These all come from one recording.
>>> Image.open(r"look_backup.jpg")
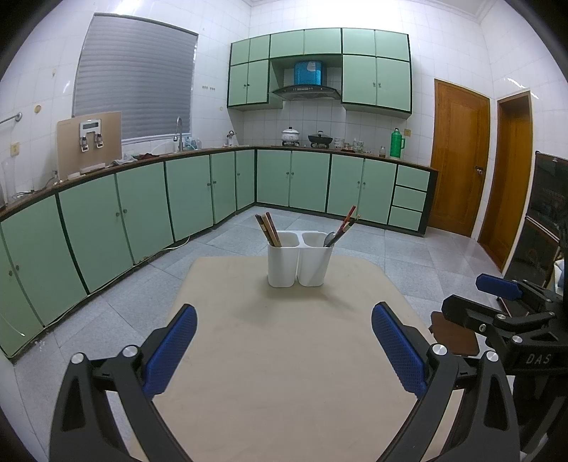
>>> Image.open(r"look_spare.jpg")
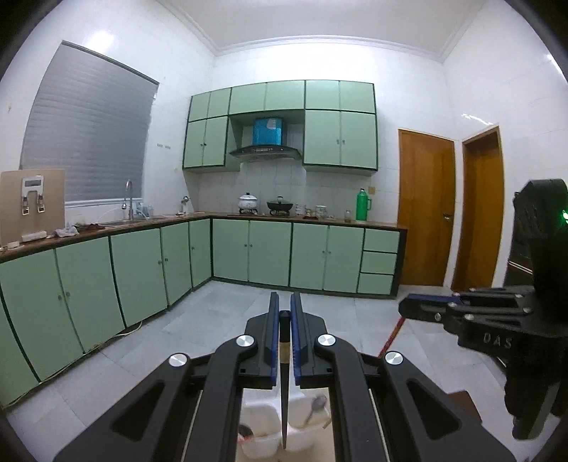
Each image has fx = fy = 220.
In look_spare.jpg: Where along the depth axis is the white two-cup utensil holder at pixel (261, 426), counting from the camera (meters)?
0.26
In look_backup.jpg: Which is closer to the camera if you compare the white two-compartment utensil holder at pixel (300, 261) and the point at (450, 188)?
white two-compartment utensil holder at pixel (300, 261)
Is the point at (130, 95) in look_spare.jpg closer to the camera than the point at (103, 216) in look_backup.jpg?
no
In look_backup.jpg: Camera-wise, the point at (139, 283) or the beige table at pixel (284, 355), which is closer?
beige table at pixel (284, 355)
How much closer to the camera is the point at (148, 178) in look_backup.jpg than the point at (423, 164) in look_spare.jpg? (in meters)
0.93
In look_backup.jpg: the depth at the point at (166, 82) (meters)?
1.54
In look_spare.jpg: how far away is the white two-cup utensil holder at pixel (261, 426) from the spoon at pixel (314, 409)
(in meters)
0.10
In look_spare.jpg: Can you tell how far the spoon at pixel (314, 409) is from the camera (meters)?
0.29
